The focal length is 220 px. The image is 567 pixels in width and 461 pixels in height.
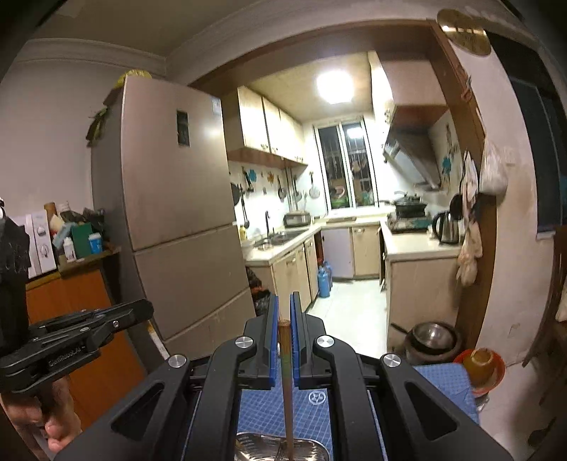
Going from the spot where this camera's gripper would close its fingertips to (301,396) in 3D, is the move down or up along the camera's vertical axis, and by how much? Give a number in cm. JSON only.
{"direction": "down", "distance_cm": 34.0}

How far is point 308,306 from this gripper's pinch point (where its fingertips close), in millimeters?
2174

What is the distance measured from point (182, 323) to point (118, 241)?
0.411 m

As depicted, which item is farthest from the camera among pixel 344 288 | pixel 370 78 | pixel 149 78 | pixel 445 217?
pixel 344 288

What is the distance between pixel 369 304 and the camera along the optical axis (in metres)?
2.115

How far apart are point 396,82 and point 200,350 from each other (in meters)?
1.742

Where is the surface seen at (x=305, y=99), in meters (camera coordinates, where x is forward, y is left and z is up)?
(2.137, -0.257, 1.642)

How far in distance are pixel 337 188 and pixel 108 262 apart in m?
3.010

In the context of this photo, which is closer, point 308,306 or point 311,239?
point 308,306

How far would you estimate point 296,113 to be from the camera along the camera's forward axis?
8.359 ft

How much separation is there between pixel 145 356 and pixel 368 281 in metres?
2.585

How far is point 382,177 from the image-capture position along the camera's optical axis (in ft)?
9.092

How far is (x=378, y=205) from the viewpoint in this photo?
9.661ft

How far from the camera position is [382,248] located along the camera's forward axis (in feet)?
7.625

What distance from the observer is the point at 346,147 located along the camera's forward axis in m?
2.930

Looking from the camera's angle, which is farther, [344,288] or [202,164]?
[344,288]

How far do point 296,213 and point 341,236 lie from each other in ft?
2.215

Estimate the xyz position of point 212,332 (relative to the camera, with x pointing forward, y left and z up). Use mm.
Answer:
(869, 310, -397)

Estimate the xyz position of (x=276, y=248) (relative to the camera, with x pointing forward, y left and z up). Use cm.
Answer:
(181.6, 5.0, -5.9)

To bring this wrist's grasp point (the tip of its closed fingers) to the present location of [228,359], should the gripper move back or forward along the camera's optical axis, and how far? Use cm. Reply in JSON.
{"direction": "back", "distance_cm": 6.0}

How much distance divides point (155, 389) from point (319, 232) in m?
2.804

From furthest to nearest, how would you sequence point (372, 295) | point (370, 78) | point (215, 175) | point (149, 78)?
point (372, 295), point (370, 78), point (215, 175), point (149, 78)

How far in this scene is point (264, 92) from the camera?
1.833 metres

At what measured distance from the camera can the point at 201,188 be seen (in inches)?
34.58

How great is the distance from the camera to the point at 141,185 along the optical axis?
24.65 inches

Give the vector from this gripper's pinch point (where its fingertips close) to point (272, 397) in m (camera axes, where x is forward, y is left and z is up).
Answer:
(0.315, 0.028, -0.351)

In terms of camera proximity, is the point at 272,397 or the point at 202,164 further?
the point at 202,164
